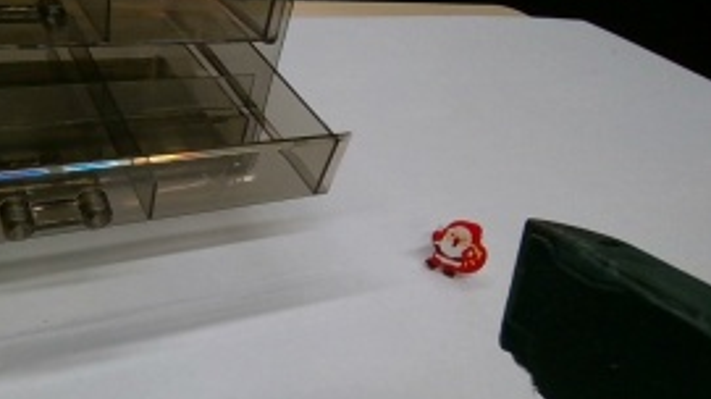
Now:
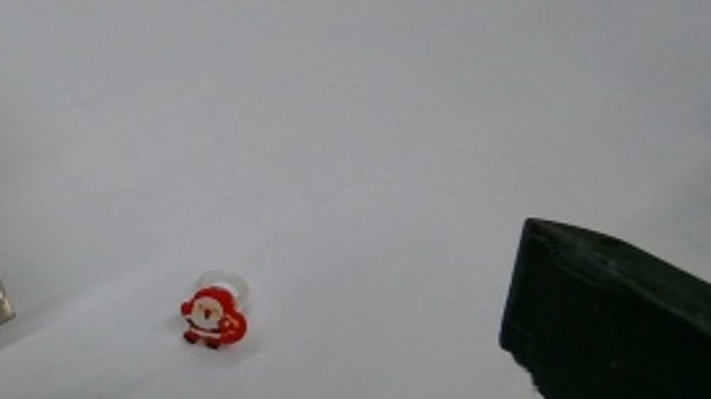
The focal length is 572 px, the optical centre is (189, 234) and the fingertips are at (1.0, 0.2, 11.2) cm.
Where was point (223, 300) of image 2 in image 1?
[474, 231]
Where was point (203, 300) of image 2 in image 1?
[456, 229]
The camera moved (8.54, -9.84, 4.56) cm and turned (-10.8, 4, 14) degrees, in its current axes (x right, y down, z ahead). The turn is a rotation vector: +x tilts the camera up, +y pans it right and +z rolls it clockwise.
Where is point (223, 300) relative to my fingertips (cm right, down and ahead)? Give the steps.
Match in image 1: (474, 231)
Lens distortion: small
With the camera's turn undone = (474, 231) rotated by (10.8, -4, -14) degrees = (411, 60)
Disparity in y = 60 − 300 = -240 px
Pixels from centre = 60 − 234 = -174 px
Depth = (focal length × move down − pixels from centre × move ahead) / disparity = (572 × (-9.84) − (-174) × 4.56) / (-240) = (-5628.48 − (-793.44)) / (-240) = -4835.04 / (-240) = 20.1 cm
Right of the camera = (x − centre x) × depth / focal length = (223 − 189) × 20.1 / 572 = 1.2 cm
Down from the camera = (y − centre y) × depth / focal length = (300 − 234) × 20.1 / 572 = 2.3 cm
Offset = (right, down, depth) − fingertips = (1.2, 2.3, 20.1) − (1.0, 0.2, 11.2) = (0.2, 2.1, 8.9) cm
Would the fingertips close on that exact spot? no
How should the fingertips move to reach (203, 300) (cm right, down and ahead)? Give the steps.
Match in image 1: (456, 229)
Lens distortion: small
With the camera's turn undone = (456, 229) rotated by (10.8, -4, -14) degrees = (394, 62)
Disparity in y = 62 − 300 = -238 px
Pixels from centre = 62 − 234 = -172 px
Depth = (focal length × move down − pixels from centre × move ahead) / disparity = (572 × (-9.84) − (-172) × 4.56) / (-238) = (-5628.48 − (-784.32)) / (-238) = -4844.16 / (-238) = 20.4 cm
Right of the camera = (x − centre x) × depth / focal length = (203 − 189) × 20.4 / 572 = 0.5 cm
Down from the camera = (y − centre y) × depth / focal length = (300 − 234) × 20.4 / 572 = 2.4 cm
Offset = (right, down, depth) − fingertips = (0.5, 2.4, 20.4) − (1.0, 0.2, 11.2) = (-0.5, 2.2, 9.2) cm
Would the fingertips close on that exact spot? no
